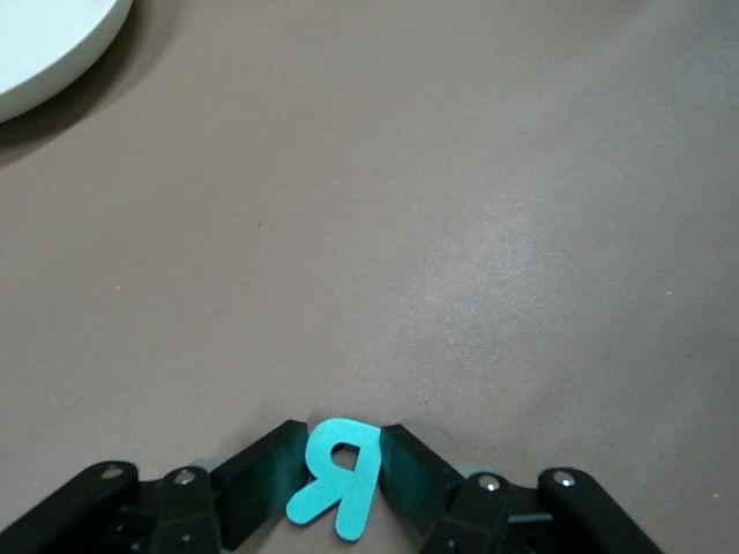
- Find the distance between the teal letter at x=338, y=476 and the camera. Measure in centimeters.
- 14.2 centimeters
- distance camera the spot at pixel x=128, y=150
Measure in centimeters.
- 20.5 centimeters
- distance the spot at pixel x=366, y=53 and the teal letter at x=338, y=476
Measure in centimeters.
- 19.5 centimeters
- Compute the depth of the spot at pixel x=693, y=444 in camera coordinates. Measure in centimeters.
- 14.7 centimeters
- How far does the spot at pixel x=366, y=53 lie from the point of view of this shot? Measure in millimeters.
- 223 millimeters
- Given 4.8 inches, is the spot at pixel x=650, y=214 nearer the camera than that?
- No
